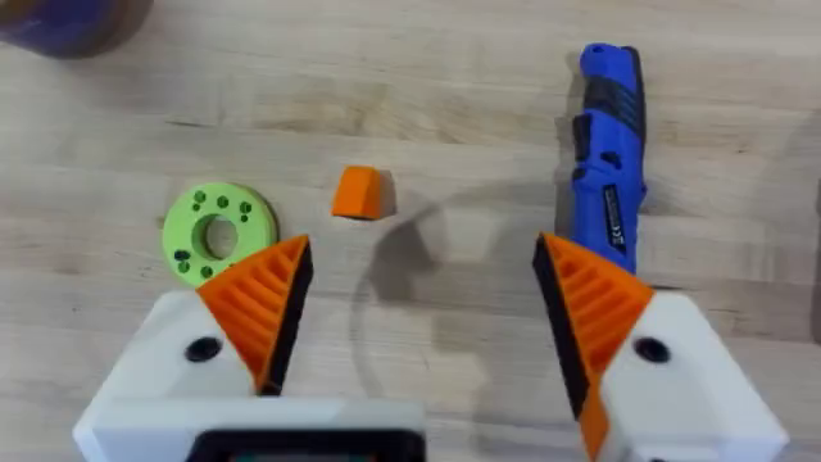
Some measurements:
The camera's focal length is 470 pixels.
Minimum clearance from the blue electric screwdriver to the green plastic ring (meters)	0.230
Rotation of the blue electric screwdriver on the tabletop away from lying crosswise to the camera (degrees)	88
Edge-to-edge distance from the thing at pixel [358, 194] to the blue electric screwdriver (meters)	0.144
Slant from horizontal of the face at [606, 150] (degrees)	13
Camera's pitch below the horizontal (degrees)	86
